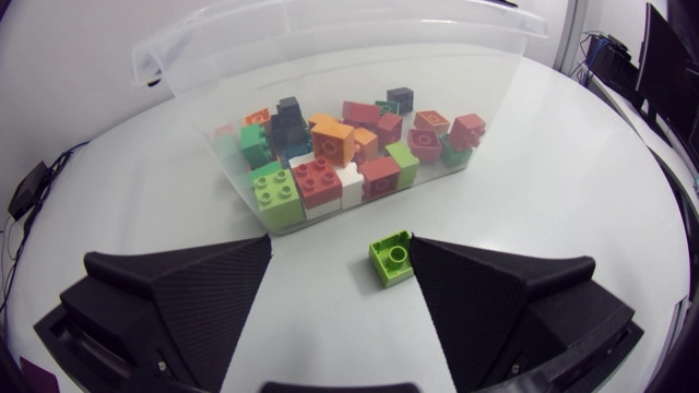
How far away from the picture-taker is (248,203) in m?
0.168

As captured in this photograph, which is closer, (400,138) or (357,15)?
(357,15)

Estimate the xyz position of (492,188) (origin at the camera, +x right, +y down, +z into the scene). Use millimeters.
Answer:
(165, 11, 231)

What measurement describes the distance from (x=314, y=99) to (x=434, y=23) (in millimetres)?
72

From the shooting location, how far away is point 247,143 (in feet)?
0.417

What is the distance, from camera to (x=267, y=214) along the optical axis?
180mm

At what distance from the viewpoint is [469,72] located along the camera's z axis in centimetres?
14.1

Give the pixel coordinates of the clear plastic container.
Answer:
(470, 76)

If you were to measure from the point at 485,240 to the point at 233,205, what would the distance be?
0.246 m

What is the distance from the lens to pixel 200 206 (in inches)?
9.29

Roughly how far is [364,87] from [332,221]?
0.420 feet

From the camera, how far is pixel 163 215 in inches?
9.02

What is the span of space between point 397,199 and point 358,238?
0.183 feet

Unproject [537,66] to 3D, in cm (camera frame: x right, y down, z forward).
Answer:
(63.0, -35.6, 53.6)

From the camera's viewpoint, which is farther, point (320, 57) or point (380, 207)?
point (380, 207)

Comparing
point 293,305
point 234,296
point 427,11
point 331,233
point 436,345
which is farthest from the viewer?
point 331,233

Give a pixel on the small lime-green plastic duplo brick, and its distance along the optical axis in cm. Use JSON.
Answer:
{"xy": [392, 259], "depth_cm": 16.5}

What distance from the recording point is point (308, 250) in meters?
0.199

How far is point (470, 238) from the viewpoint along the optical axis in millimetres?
195
